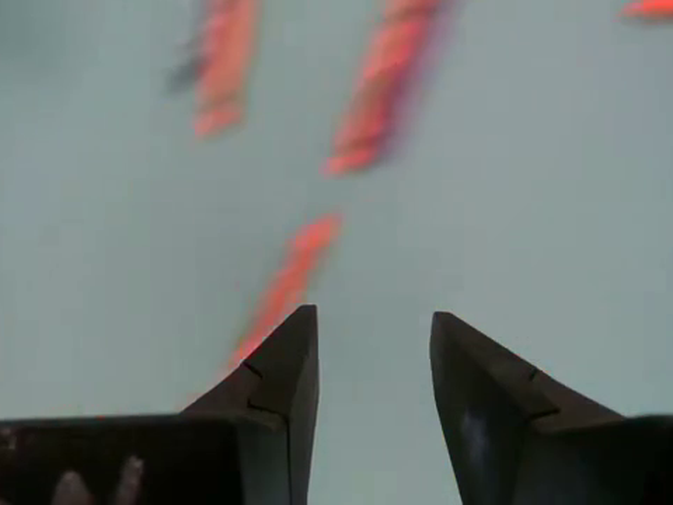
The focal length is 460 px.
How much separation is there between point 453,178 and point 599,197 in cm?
6.3

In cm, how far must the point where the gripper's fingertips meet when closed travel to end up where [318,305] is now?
9.3

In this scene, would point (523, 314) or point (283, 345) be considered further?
point (523, 314)

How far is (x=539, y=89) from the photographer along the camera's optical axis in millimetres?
194

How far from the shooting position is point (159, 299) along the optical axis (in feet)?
0.662

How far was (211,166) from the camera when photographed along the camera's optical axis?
19.7cm

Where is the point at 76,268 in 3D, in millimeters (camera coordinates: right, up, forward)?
(-116, -7, 201)

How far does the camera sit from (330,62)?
0.197m

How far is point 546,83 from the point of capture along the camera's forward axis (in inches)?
7.64

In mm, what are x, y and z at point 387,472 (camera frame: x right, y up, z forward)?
(23, -100, 205)

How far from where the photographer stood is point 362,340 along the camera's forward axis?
201 millimetres

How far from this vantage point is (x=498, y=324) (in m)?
0.199

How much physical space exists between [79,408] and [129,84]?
0.486 ft

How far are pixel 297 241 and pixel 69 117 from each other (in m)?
0.115

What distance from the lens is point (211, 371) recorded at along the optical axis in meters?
0.203

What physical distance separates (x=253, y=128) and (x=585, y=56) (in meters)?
0.145

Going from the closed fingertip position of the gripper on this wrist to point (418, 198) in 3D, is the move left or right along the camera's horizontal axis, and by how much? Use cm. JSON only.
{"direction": "right", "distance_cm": 2.5}

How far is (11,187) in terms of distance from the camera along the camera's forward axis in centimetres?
19.9

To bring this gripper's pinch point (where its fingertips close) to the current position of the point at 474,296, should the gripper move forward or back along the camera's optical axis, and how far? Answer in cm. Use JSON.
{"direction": "forward", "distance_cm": 8.9}

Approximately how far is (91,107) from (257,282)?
107mm

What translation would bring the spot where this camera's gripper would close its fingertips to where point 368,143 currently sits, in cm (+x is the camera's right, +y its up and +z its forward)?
(0.3, 6.6, 8.7)

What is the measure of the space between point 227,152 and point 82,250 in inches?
3.09

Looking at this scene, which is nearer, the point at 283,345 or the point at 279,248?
the point at 283,345

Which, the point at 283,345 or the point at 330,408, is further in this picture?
the point at 330,408

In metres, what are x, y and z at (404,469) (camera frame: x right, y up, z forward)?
(0.031, -0.098, 0.205)
